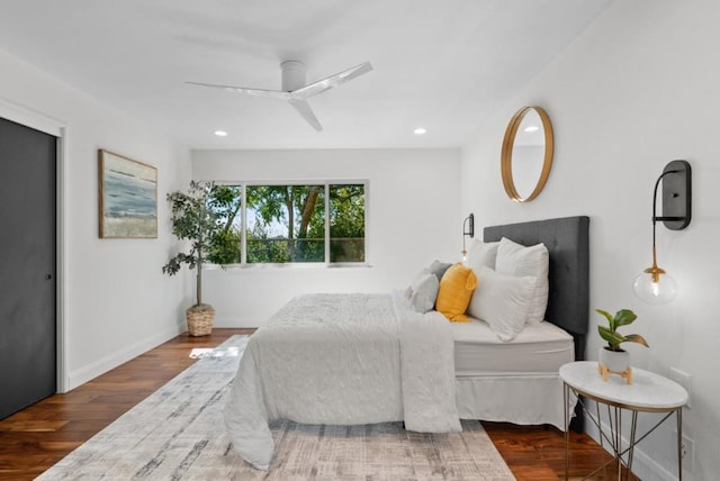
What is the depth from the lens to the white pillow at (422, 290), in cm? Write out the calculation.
Opposite edges: (423, 273), (423, 313)
Real size parallel to the image plane ≈ 28.6 cm
Size in the image = 313 − 273 = 40 px
Focal length ≈ 380 px
Depth = focal length × real size / size in the image = 380 × 28.6 / 40 = 271.7 cm
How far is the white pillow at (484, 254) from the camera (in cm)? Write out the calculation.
Opposite edges: (466, 252), (496, 256)
Real size parallel to the image plane ≈ 25.3 cm
Size in the image = √((496 − 466)² + (256 − 252)²) = 30 px
Depth = focal length × real size / size in the image = 380 × 25.3 / 30 = 320.5 cm
